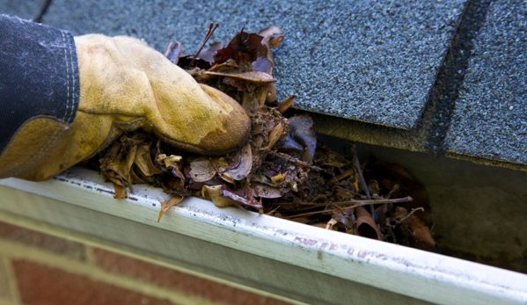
The small stick at [352, 206]: how long? I need it in centimeters. Round it. Don't use digits.
ten centimetres
